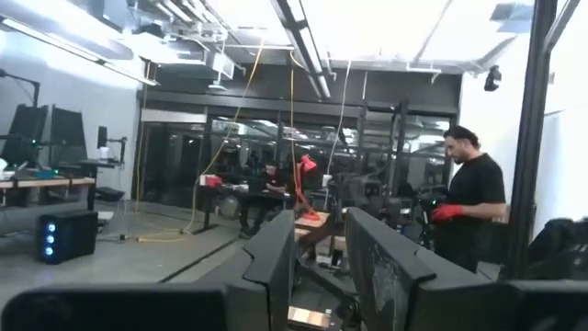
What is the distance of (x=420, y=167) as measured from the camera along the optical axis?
410.0cm

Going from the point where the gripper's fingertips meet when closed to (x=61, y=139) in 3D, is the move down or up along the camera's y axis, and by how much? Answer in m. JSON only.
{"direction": "up", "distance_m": 0.325}

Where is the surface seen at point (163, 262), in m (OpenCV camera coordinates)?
(-1.563, 1.101, 3.479)

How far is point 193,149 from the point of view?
524.6 centimetres

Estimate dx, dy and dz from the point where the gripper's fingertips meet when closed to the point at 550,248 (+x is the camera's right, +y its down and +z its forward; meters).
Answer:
(1.628, 0.495, 1.784)

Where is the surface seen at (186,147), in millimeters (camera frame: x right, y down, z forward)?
(-1933, -374, 5264)

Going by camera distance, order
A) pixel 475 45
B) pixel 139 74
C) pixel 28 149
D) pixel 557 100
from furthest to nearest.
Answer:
pixel 139 74
pixel 475 45
pixel 557 100
pixel 28 149

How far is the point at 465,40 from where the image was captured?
3754mm

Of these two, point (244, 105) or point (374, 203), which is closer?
point (374, 203)

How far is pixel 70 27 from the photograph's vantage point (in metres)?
3.67

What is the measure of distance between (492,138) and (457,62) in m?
1.18

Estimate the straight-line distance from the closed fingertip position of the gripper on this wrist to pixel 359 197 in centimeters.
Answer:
65.7

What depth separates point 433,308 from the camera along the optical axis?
0.05 m

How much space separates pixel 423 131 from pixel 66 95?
5.30 metres

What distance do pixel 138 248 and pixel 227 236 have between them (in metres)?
1.37

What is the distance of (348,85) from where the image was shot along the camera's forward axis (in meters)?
4.79

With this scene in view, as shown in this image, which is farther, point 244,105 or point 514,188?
point 244,105

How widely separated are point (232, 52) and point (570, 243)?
15.195 ft

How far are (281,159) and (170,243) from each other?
79.20 inches

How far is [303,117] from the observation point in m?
4.90

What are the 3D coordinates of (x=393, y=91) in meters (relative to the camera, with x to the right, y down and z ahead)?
(1.533, -1.213, 4.666)

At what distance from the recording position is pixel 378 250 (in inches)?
2.98

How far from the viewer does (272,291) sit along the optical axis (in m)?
0.06

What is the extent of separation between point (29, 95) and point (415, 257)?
5216mm

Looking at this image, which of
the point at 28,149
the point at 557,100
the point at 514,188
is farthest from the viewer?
the point at 557,100

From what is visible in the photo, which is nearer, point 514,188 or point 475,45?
point 514,188

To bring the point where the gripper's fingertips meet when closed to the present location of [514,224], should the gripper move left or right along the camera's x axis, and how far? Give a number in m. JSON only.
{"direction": "right", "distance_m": 0.509}
